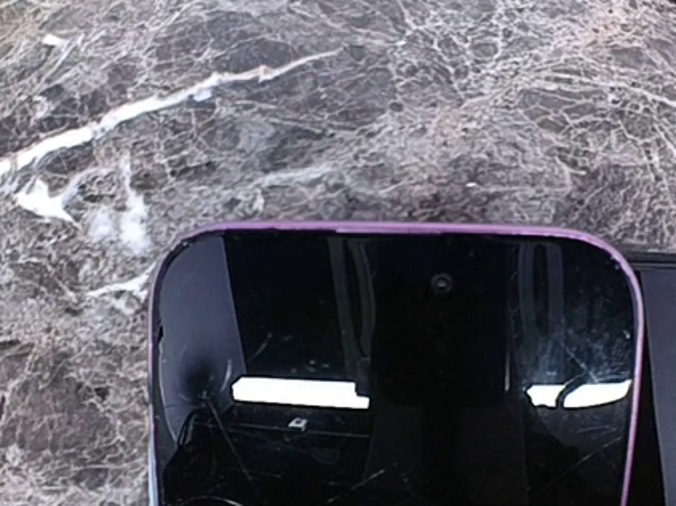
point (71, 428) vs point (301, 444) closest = point (301, 444)
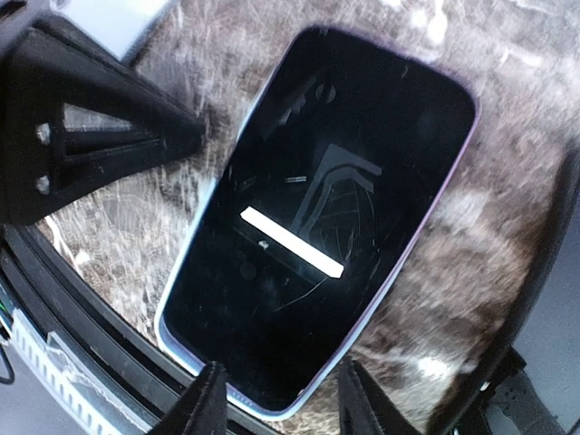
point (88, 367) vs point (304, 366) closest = point (304, 366)
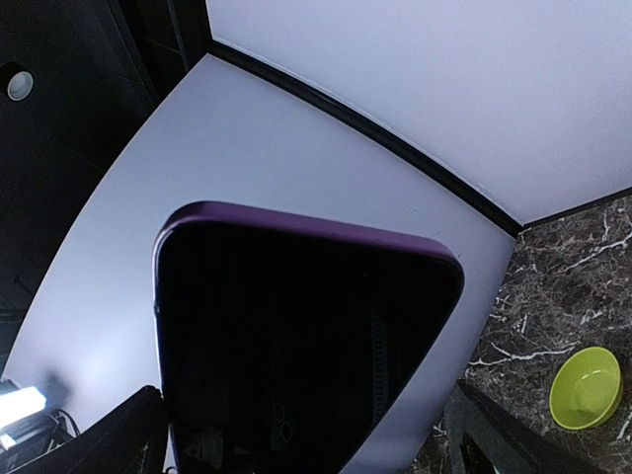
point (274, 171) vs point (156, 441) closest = point (156, 441)
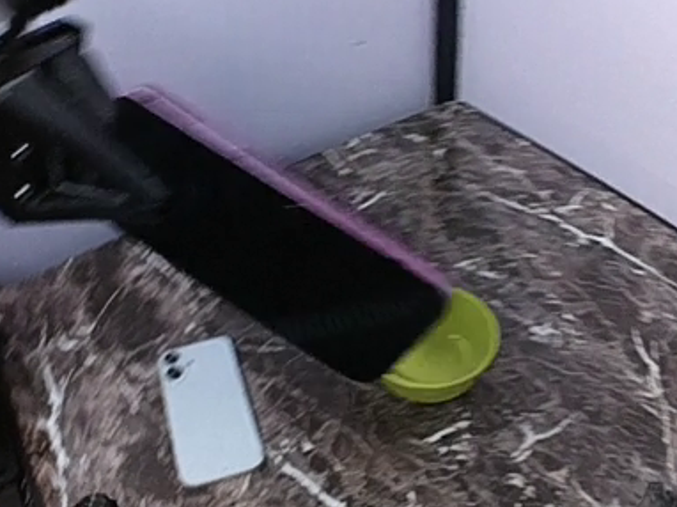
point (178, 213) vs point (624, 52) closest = point (178, 213)
